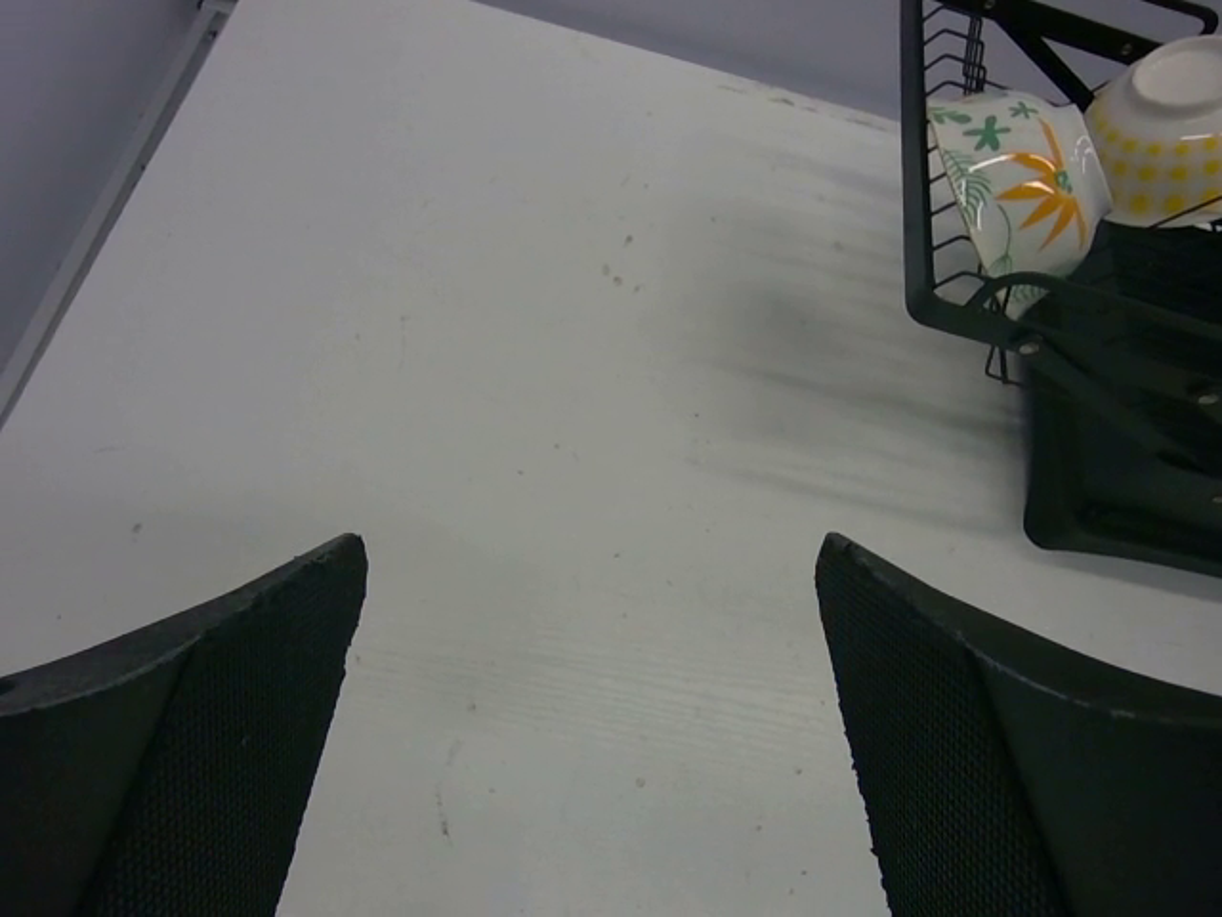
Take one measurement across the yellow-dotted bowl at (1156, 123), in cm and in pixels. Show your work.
Actual span ≈ 9.4 cm
Edges: (1154, 52), (1154, 224)
Span in the image = 224 - 52 = 172 px
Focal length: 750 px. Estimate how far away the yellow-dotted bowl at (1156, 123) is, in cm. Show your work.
Depth = focal length * actual span / span in the image = 750 * 9.4 / 172 = 41.0 cm
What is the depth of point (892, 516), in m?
0.461
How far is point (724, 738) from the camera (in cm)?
38.5
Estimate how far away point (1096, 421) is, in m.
0.451
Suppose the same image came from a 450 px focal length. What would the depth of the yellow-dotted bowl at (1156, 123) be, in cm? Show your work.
Depth = focal length * actual span / span in the image = 450 * 9.4 / 172 = 24.6 cm
